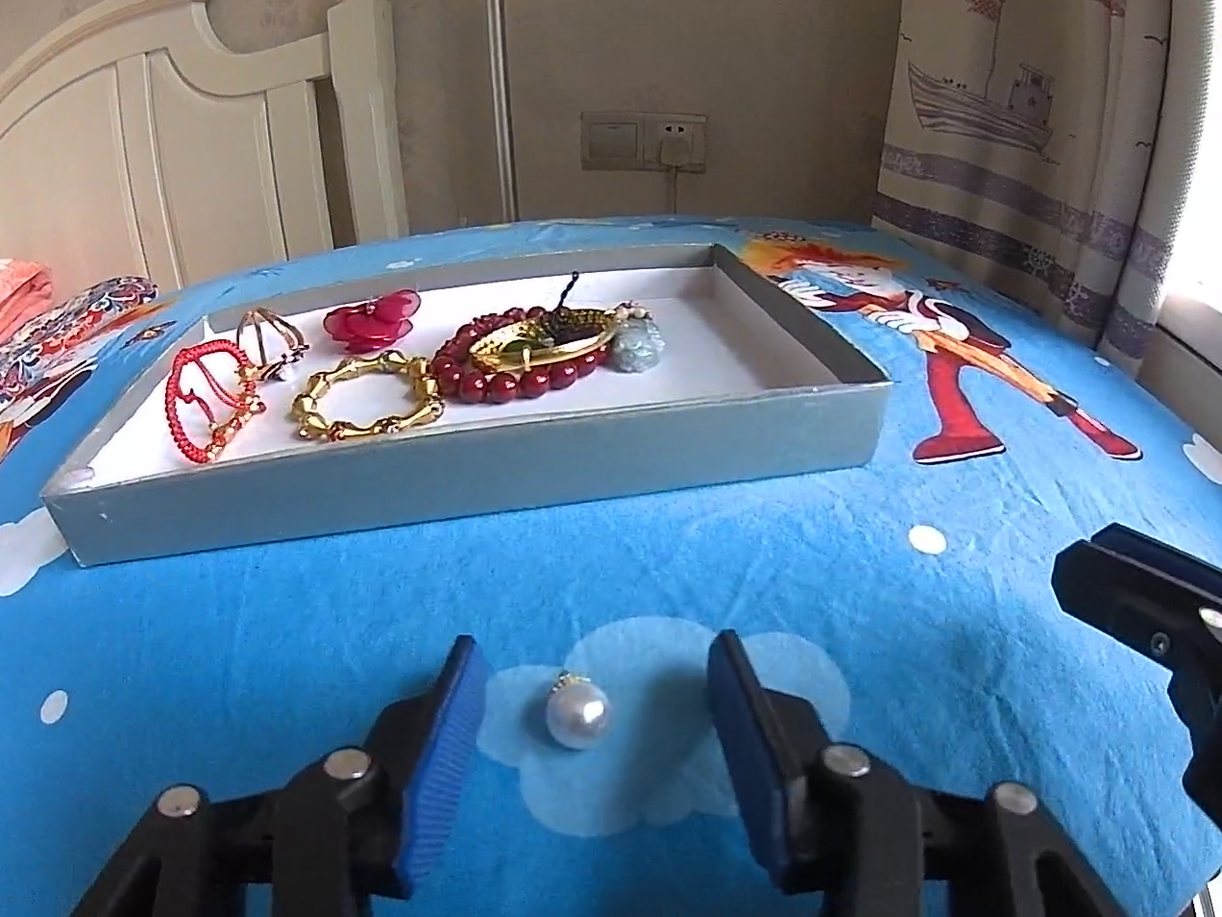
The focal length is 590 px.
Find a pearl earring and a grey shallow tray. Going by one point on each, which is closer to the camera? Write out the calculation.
Pearl earring: pixel (576, 715), depth ≈ 11.1 cm
Grey shallow tray: pixel (447, 488), depth ≈ 16.3 cm
Comparison: 11.1 < 16.3
Answer: pearl earring
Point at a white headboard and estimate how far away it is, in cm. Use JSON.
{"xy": [149, 142], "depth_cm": 62.3}
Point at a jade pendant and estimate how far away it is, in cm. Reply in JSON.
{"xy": [636, 344], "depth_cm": 23.1}
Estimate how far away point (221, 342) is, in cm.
20.6
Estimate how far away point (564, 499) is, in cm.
17.3
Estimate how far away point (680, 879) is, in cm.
9.1
